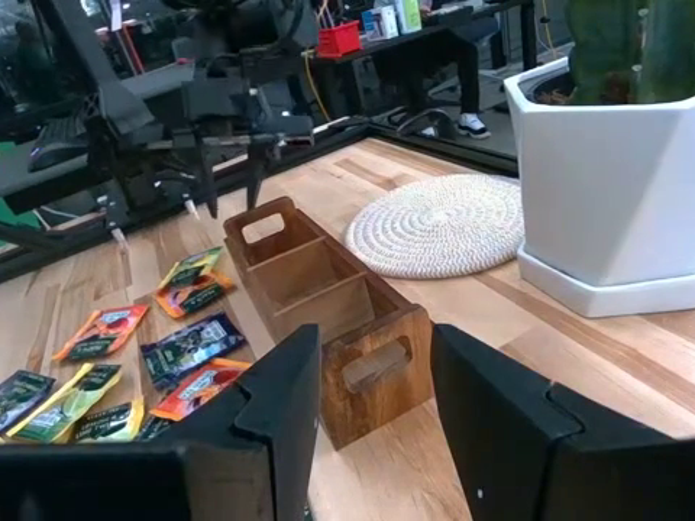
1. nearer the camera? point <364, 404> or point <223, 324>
point <364, 404>
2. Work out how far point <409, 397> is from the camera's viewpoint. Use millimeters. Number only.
272
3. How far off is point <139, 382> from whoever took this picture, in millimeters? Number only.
363
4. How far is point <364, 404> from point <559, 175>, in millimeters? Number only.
170
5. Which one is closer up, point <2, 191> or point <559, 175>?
point <559, 175>
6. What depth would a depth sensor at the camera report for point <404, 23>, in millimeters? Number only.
2461
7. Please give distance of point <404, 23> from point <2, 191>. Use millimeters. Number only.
2164
